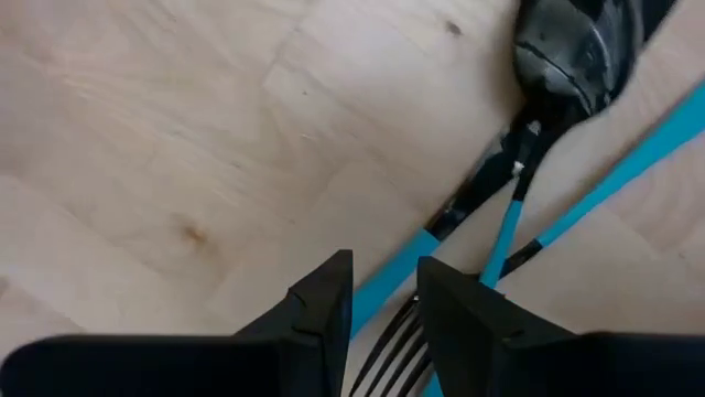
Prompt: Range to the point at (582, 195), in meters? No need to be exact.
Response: 0.14 meters

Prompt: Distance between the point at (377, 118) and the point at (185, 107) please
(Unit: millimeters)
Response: 76 millimeters

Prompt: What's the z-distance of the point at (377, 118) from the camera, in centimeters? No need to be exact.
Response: 14 centimeters

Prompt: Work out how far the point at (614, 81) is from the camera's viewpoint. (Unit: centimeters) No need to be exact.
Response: 12 centimeters

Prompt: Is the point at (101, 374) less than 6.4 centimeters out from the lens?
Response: yes

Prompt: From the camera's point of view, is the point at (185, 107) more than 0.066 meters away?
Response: yes

